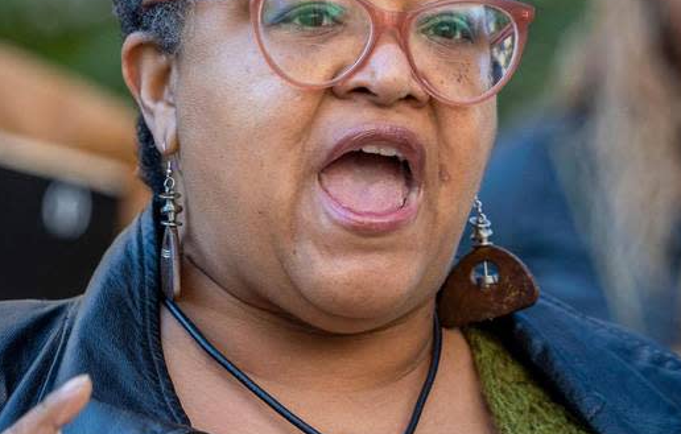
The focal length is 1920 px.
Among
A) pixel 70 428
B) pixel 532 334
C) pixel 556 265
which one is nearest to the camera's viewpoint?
pixel 70 428

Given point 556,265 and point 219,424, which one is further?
point 556,265

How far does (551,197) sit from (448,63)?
2282 millimetres

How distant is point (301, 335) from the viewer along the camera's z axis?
8.73 feet

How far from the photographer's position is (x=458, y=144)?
102 inches

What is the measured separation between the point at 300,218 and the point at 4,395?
449 millimetres

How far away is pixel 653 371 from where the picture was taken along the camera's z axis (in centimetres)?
283

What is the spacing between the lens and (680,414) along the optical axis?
8.98 feet

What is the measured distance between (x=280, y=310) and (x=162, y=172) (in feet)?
1.01

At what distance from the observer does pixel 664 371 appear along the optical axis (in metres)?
2.83

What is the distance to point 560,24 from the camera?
258 inches

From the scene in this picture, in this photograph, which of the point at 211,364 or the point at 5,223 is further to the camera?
the point at 5,223

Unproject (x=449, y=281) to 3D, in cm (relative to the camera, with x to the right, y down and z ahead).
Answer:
(16, 9, 282)

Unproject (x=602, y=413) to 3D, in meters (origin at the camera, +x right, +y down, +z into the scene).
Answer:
(0.36, 0.27, 2.72)

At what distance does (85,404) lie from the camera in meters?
2.26

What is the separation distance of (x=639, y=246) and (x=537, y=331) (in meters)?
1.98

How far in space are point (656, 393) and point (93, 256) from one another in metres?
2.28

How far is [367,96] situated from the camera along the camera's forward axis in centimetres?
252

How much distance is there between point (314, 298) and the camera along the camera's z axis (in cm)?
254

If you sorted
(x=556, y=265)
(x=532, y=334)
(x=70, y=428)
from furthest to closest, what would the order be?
(x=556, y=265) → (x=532, y=334) → (x=70, y=428)

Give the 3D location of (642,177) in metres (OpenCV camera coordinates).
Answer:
(0.74, -0.10, 4.83)

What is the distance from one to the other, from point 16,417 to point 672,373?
0.97 meters
